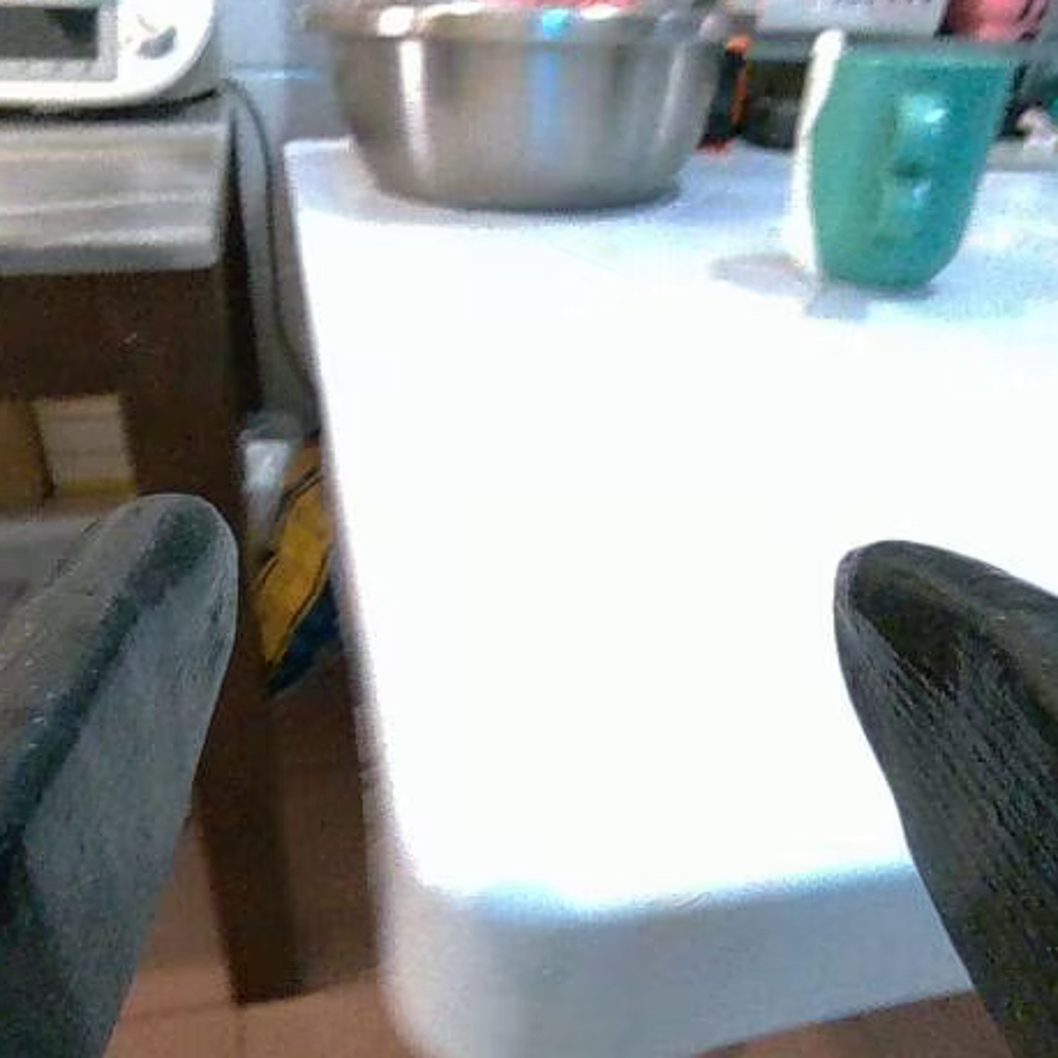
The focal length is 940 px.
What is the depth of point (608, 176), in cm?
52.5
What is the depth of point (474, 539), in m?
0.226
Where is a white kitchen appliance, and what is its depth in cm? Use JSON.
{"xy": [10, 28], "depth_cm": 75.1}
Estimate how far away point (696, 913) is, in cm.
13.9
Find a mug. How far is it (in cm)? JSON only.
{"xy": [897, 123], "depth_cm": 34.0}
